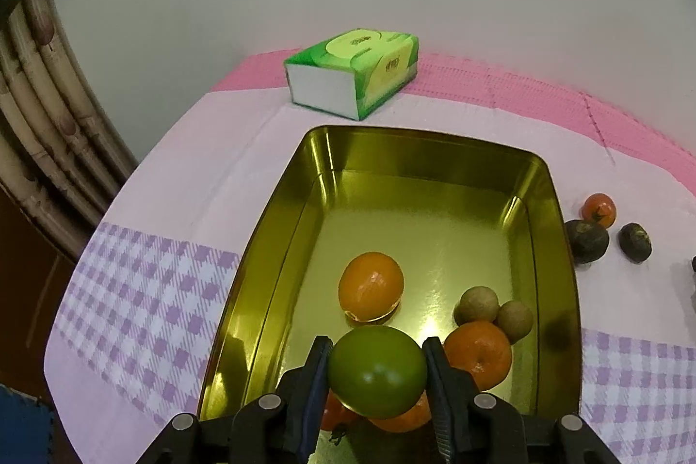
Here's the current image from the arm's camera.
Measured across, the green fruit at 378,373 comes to 1.3 inches.
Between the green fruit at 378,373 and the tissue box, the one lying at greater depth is the tissue box.
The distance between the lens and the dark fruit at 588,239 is 6.9 inches.
